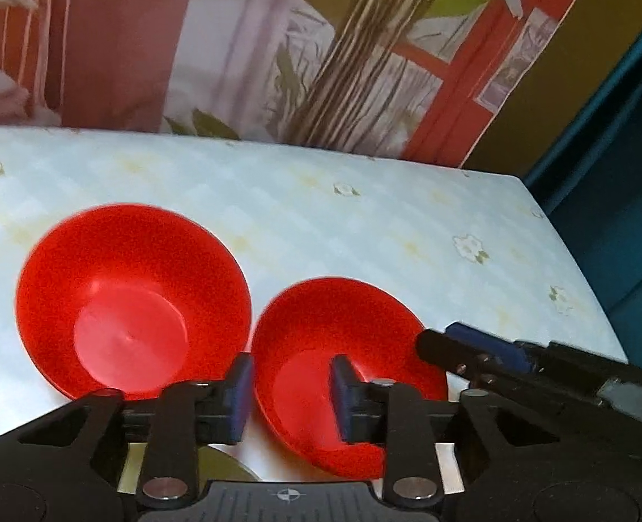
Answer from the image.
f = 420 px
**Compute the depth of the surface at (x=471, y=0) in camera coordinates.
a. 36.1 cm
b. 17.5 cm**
a.

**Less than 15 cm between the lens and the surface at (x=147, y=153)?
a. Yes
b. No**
b.

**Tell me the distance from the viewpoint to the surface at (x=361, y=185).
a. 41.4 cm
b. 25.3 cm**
a.

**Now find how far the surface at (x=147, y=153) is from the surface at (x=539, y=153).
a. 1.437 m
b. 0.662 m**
b.

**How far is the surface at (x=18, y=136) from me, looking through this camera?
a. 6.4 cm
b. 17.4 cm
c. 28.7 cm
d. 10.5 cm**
c.

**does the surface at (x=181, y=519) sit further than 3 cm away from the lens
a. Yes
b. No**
a.

